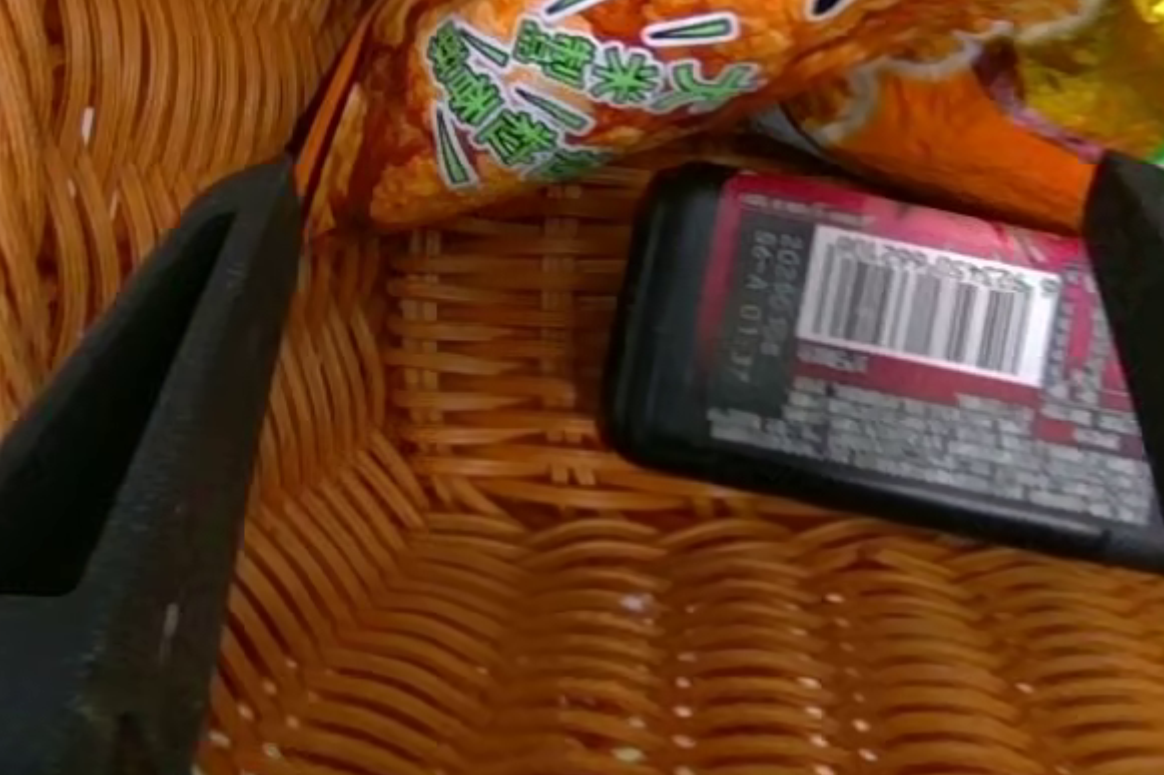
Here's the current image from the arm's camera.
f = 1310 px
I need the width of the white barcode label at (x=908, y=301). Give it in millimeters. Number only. 17
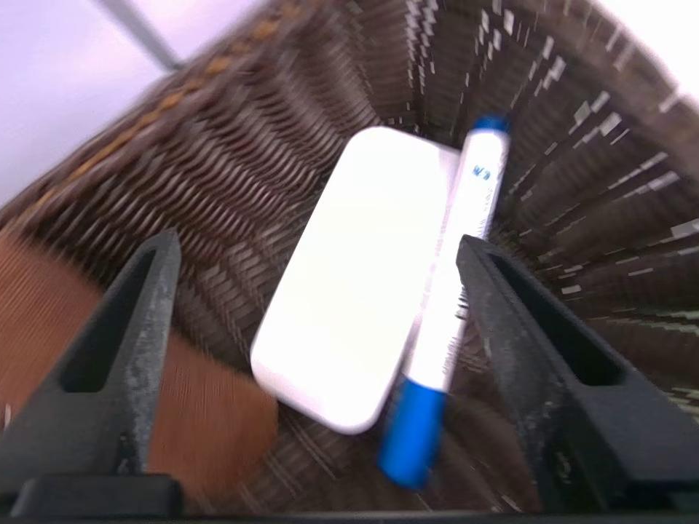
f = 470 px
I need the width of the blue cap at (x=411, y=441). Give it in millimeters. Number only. 20
